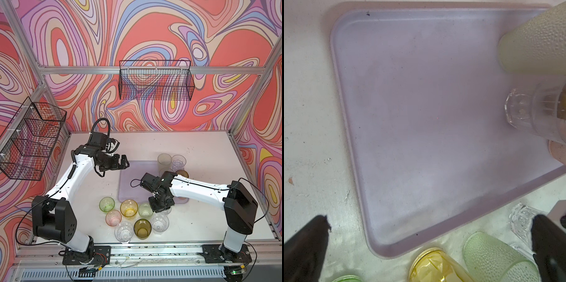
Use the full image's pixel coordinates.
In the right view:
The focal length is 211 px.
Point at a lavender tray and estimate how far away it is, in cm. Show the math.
Location: (419, 120)
Endpoints: (436, 5), (475, 219)
Apparent size = √((475 − 436)² + (219 − 5)²) = 218 px
Real size ≈ 27.6 cm
Distance = focal length × real size / apparent size = 211 × 27.6 / 218 = 26.7 cm
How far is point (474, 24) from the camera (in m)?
0.294
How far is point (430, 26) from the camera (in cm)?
26.5
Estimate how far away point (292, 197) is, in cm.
21.5
